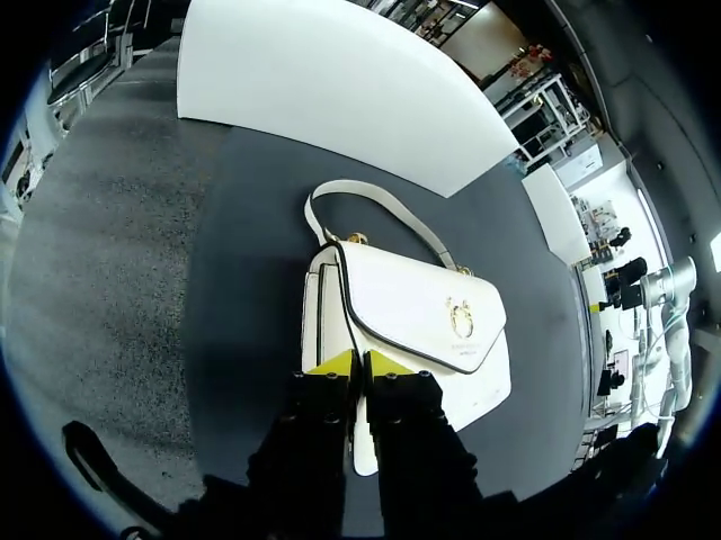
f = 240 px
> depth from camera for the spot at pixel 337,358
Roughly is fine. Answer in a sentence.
The spot at pixel 337,358 lies at roughly 10 centimetres from the camera.
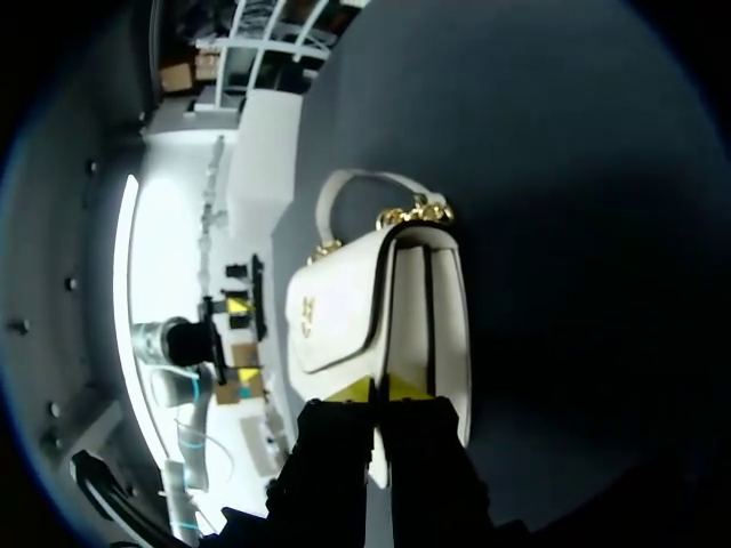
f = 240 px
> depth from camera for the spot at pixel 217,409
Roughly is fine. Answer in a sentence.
The spot at pixel 217,409 lies at roughly 218 centimetres from the camera.
